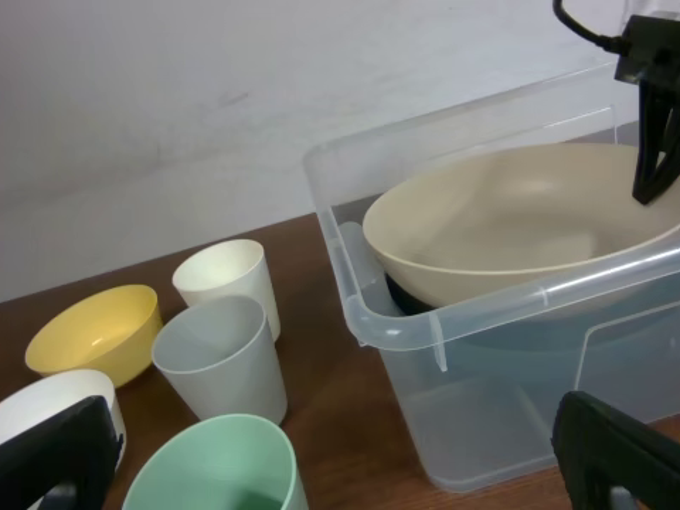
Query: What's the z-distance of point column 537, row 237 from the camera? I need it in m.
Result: 0.375 m
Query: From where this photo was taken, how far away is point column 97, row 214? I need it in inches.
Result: 23.5 in
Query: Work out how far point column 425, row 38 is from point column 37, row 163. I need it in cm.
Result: 49.8 cm
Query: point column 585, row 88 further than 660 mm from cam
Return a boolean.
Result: false
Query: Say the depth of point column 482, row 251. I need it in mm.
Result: 378 mm
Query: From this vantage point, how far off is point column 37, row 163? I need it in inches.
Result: 22.2 in
